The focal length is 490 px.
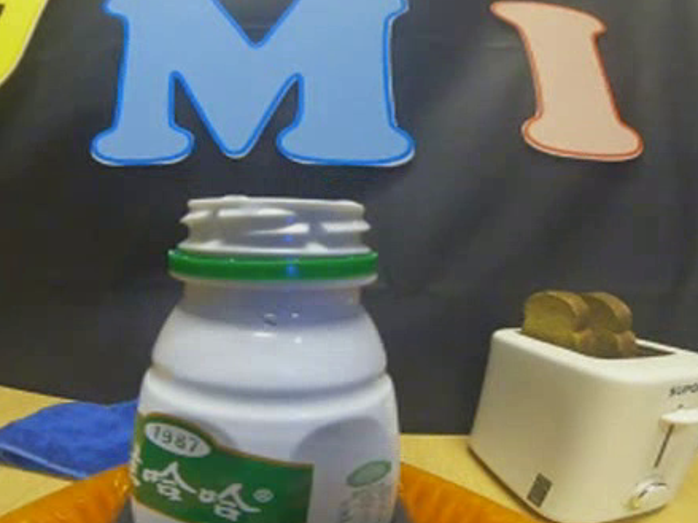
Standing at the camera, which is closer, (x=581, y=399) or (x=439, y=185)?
(x=581, y=399)

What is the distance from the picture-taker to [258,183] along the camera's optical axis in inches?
19.62

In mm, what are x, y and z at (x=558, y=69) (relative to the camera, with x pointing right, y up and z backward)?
(297, 286, -524)

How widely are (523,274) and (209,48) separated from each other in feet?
1.499

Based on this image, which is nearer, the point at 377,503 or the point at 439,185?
the point at 377,503

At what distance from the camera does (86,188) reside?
483 mm

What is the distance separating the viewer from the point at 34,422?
0.351m

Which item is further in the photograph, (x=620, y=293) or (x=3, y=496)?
(x=620, y=293)

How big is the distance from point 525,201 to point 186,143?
387 mm

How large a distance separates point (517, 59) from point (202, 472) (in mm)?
605

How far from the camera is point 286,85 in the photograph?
492 mm

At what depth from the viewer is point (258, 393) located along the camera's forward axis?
0.266ft

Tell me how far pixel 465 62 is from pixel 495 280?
0.944 feet

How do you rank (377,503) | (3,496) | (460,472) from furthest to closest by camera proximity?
(460,472) > (3,496) > (377,503)

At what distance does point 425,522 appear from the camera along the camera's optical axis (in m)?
0.101

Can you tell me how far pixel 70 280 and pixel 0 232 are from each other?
0.407 ft

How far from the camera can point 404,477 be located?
0.422 feet

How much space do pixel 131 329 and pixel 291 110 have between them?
1.093 feet

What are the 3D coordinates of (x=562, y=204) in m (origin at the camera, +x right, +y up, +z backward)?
(0.265, 0.083, -0.531)

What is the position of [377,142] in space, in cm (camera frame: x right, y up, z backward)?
(3.6, 14.5, -50.6)

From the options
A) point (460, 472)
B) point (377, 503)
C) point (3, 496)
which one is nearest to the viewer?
point (377, 503)

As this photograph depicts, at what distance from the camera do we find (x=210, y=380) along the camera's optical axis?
0.082m

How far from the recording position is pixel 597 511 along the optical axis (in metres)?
0.289
